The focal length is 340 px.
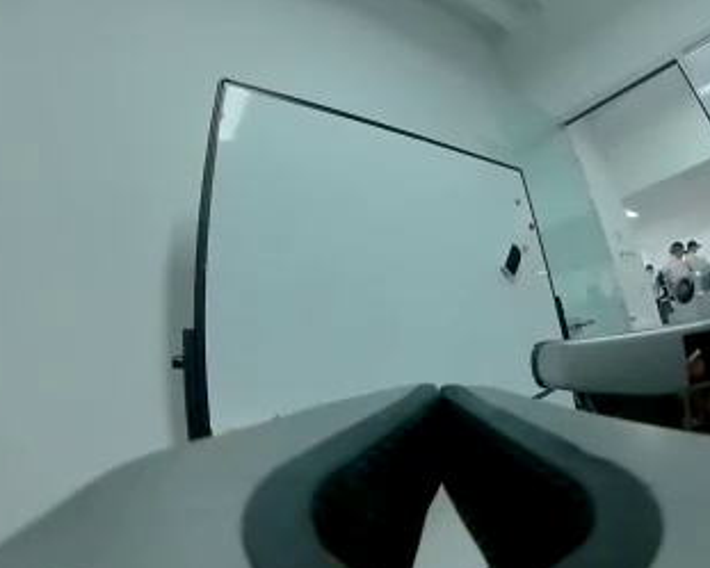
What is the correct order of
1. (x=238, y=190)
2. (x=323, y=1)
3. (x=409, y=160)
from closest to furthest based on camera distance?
(x=238, y=190)
(x=409, y=160)
(x=323, y=1)

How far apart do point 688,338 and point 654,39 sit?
2.228m

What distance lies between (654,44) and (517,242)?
1.610m

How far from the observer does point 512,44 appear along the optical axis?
187.7 centimetres

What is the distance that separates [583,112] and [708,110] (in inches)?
29.36

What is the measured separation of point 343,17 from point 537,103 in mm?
1396

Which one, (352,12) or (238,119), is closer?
(238,119)

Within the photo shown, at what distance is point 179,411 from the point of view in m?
0.754

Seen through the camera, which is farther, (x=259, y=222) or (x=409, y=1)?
(x=409, y=1)

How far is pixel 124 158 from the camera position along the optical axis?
0.781 meters

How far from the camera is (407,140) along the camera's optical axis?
2.766 ft

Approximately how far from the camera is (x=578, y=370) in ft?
0.461

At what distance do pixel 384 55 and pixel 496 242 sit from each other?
106.4 cm

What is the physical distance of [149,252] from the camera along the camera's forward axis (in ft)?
2.581

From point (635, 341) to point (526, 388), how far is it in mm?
877

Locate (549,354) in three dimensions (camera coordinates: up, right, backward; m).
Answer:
(-0.039, 0.094, -0.155)

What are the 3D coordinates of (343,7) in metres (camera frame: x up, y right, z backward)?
(1.247, -0.116, -1.288)

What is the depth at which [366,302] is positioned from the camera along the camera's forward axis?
70.2 cm

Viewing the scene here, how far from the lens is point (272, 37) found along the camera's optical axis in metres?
1.066

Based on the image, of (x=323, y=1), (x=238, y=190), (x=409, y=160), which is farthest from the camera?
(x=323, y=1)

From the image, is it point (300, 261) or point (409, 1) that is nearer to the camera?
point (300, 261)

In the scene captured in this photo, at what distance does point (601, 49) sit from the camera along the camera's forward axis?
1394mm

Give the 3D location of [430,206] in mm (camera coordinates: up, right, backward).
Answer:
(194, 187, -839)
